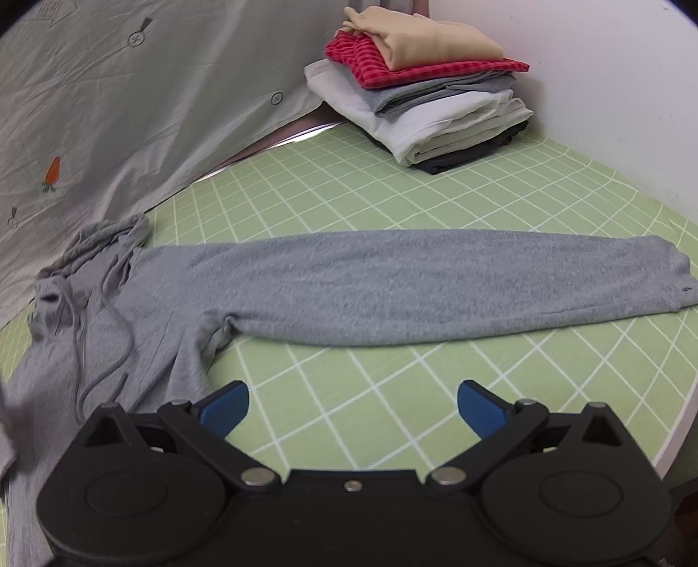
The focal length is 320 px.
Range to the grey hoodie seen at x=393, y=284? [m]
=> I'd say 0.274 m.
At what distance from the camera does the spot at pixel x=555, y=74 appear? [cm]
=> Around 34.4 cm.
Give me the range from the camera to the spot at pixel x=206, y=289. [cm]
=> Looks like 30.4 cm.
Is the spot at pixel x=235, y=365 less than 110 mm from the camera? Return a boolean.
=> false
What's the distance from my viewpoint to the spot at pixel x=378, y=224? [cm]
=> I'd say 33.7 cm.
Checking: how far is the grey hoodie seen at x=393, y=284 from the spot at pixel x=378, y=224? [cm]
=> approx 9.3 cm
